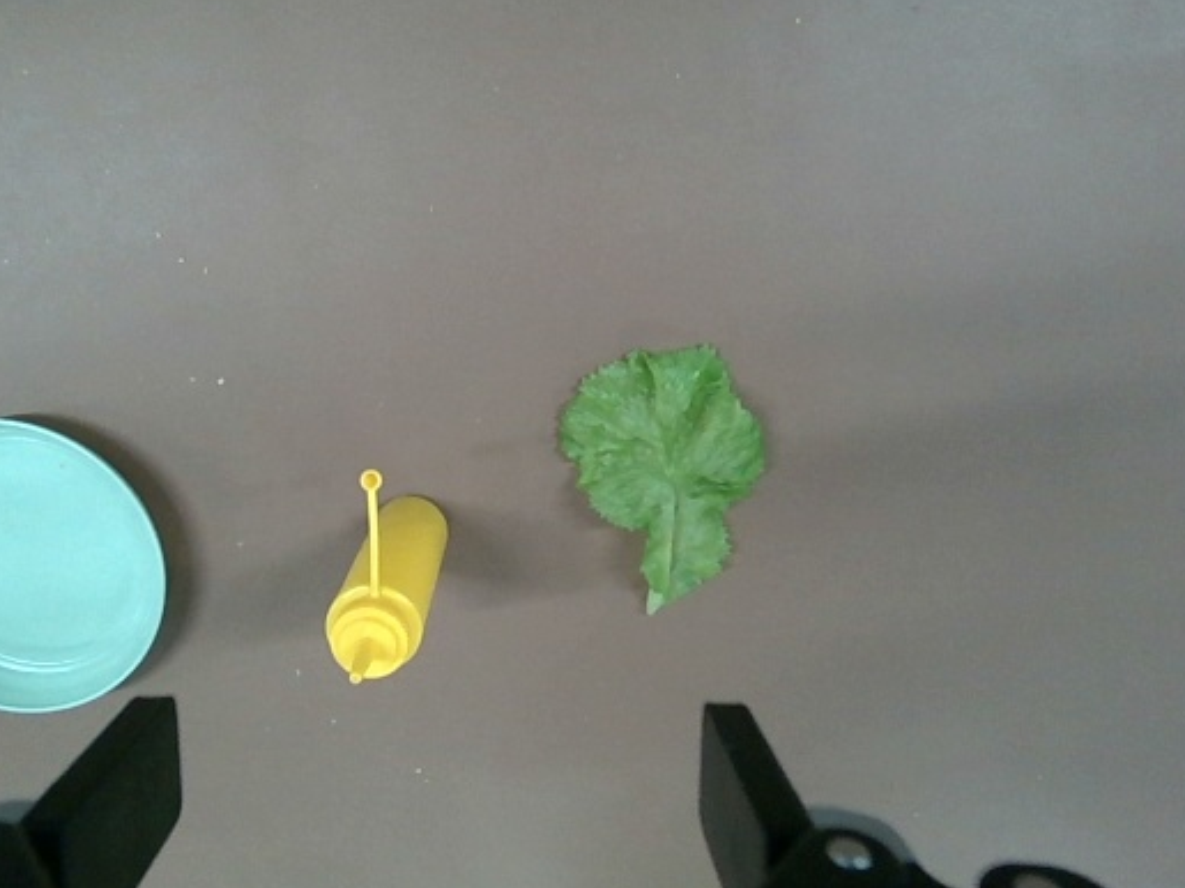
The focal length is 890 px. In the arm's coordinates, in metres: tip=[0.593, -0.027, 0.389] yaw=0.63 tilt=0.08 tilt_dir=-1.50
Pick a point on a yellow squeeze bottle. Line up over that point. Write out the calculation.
Yellow squeeze bottle: at (387, 592)
Where the gripper would land: (510, 380)
Error right in the picture ≈ -0.033 m
Error up in the picture ≈ -0.027 m
Picture right, in the arm's axes = (cos(yaw), sin(yaw)) = (cos(0.63), sin(0.63)) = (0.808, 0.589)
Picture up, in the arm's axes = (-sin(yaw), cos(yaw)) = (-0.589, 0.808)
Move = error right · picture right + error up · picture up = -0.033 · (0.808, 0.589) + (-0.027) · (-0.589, 0.808) = (-0.011, -0.041) m
Goal = tip + move = (0.593, -0.027) + (-0.011, -0.041) = (0.582, -0.068) m
Length of the move = √((-0.011)² + (-0.041)²) = 0.042 m
Lined up before moving (within 0.02 m)? 0.042 ≥ 0.02, so no
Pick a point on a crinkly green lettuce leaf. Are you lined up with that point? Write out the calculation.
Crinkly green lettuce leaf: at (668, 447)
Where the gripper would land: (510, 380)
Error right in the picture ≈ 0.095 m
Error up in the picture ≈ -0.041 m
Picture right, in the arm's axes = (cos(yaw), sin(yaw)) = (cos(0.63), sin(0.63)) = (0.808, 0.589)
Picture up, in the arm's axes = (-sin(yaw), cos(yaw)) = (-0.589, 0.808)
Move = error right · picture right + error up · picture up = 0.095 · (0.808, 0.589) + (-0.041) · (-0.589, 0.808) = (0.101, 0.023) m
Goal = tip + move = (0.593, -0.027) + (0.101, 0.023) = (0.694, -0.004) m
Length of the move = √(0.101² + 0.023²) = 0.104 m
Lined up (within 0.02 m)? 0.104 ≥ 0.02, so no
